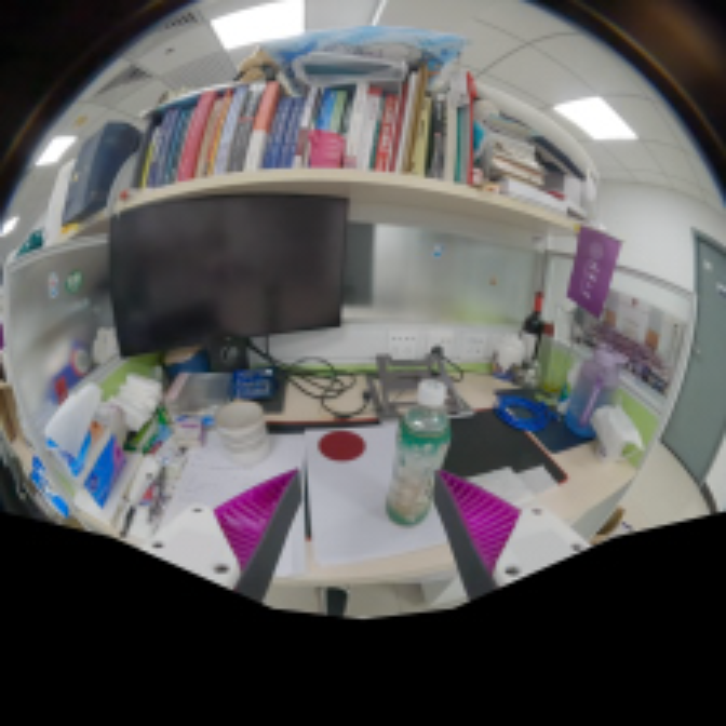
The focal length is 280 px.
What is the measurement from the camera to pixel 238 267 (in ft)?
1.762

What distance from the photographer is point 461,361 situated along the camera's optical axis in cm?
83.6

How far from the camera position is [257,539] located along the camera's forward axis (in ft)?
0.274

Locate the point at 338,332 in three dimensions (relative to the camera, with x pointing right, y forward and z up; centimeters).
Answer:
(-6.7, 75.3, 8.0)

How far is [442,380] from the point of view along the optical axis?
706mm

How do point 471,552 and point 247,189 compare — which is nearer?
point 471,552

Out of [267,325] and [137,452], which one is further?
[267,325]

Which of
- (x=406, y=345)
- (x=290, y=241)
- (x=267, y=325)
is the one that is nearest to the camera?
(x=290, y=241)

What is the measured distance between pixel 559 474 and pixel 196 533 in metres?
0.583

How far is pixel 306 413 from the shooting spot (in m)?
0.623

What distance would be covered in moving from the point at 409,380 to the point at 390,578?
479 millimetres

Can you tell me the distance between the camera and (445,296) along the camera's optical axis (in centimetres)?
78.4

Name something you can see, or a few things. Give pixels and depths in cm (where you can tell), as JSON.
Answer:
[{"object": "clear plastic bottle", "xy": [419, 458]}, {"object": "dark monitor", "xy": [225, 270], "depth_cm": 52.6}, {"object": "white board", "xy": [338, 510], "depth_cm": 38.0}, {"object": "flat dark red disc", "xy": [341, 445], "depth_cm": 51.8}]

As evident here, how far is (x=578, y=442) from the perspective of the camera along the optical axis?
50.3 cm

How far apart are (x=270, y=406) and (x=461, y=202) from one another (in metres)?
0.613

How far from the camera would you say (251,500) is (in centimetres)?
11.0

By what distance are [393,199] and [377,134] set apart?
163 millimetres

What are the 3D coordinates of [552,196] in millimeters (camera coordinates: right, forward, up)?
(424, 441, 373)
